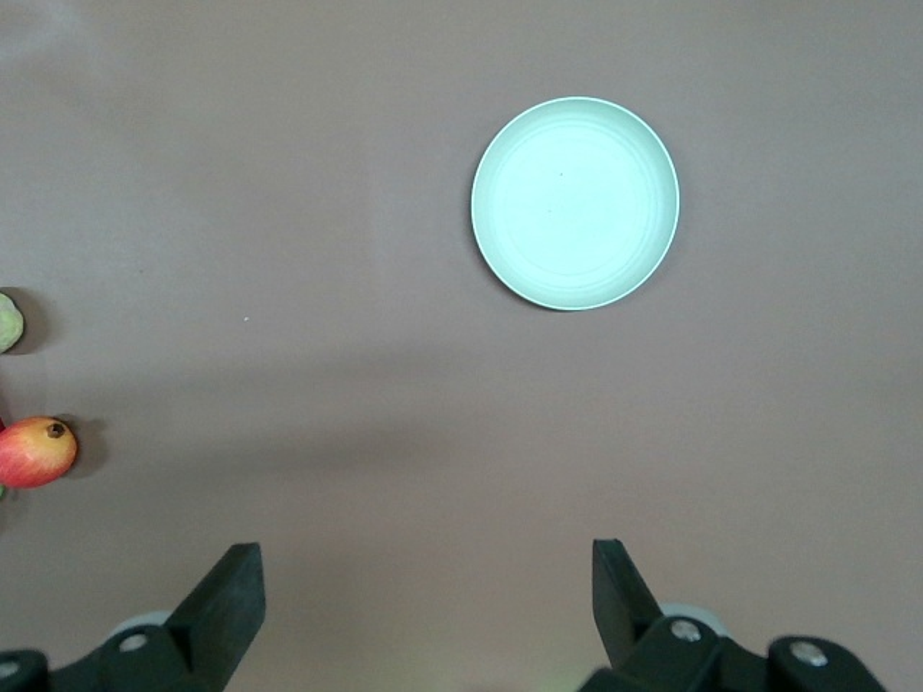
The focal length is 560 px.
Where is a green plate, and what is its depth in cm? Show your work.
Pixel: (576, 202)
Endpoints: (574, 97), (574, 310)
Span in pixels = 310 − 97 = 213 px
True span ≈ 22.8 cm
Distance = focal length × true span ÷ span in pixels = 560 × 22.8 ÷ 213 = 59.9 cm
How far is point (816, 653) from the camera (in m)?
0.093
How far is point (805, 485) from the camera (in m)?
0.664
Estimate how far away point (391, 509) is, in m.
0.668
